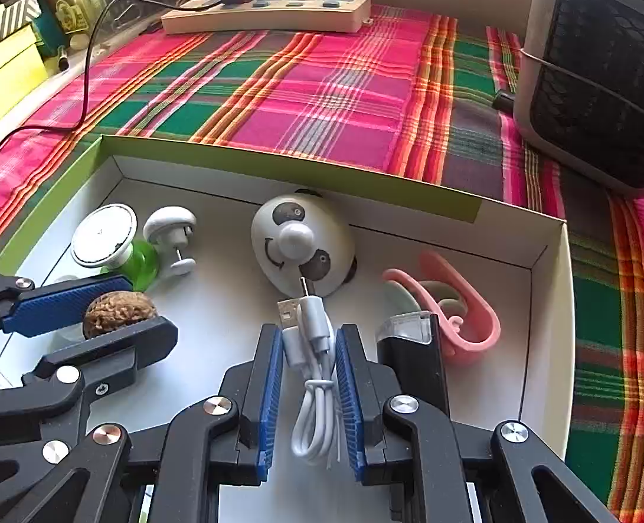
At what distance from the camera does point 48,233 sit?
154mm

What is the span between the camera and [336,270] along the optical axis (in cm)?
14.3

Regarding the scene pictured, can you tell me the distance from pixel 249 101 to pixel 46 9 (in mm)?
525

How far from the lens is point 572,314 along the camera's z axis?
0.099 meters

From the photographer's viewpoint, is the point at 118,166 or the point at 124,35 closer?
the point at 118,166

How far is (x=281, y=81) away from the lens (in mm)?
254

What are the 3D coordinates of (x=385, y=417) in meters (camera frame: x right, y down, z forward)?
(0.015, 0.036, 0.078)

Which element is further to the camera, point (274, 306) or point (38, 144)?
point (38, 144)

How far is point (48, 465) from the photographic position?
5.6 centimetres

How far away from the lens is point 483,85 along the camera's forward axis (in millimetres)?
249

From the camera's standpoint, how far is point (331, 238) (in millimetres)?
143

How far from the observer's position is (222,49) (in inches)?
12.30

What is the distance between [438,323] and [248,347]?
0.072 metres

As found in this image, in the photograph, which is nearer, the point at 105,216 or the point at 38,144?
the point at 105,216

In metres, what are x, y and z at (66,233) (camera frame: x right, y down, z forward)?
(-0.142, -0.014, 0.167)

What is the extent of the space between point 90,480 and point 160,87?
0.312 m

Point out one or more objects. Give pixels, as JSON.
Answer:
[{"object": "white USB cable", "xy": [314, 368]}]

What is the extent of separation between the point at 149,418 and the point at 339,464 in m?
0.074
